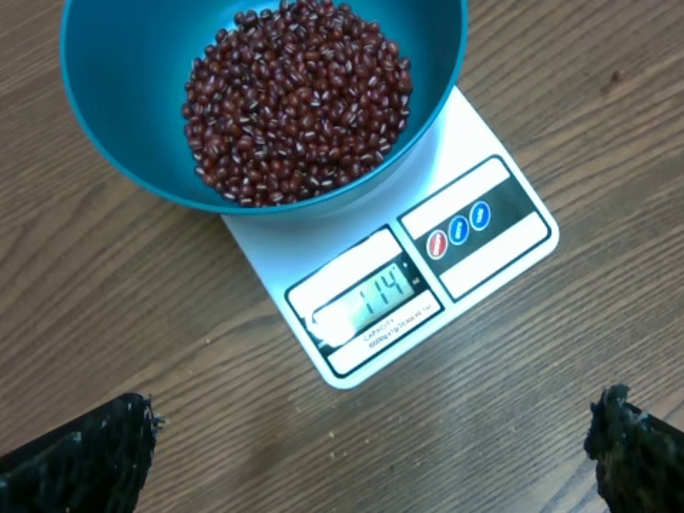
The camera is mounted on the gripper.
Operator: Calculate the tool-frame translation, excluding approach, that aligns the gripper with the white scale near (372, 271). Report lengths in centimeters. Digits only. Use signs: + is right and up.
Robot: -0.3, -4.4
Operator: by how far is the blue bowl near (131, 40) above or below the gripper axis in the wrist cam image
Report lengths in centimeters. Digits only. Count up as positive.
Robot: 6.9
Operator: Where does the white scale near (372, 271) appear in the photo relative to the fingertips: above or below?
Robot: above
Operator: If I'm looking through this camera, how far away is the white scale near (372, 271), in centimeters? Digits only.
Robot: 25.0
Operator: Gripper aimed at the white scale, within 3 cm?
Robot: no
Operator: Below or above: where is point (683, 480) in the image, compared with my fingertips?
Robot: below
